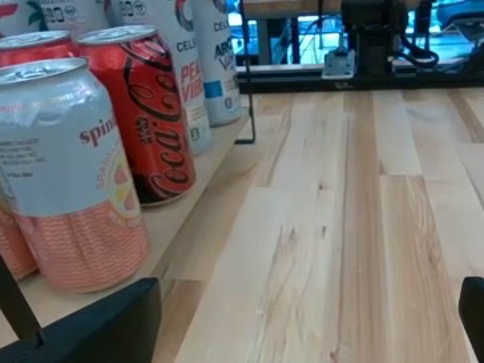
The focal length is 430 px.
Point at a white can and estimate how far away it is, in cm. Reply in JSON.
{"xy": [76, 0], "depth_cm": 35.3}
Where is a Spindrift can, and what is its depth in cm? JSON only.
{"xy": [44, 119], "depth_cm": 20.5}
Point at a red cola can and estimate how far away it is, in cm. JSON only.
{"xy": [35, 45], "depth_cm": 28.0}
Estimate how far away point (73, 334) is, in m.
0.074
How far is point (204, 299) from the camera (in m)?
0.326
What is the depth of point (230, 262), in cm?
36.1
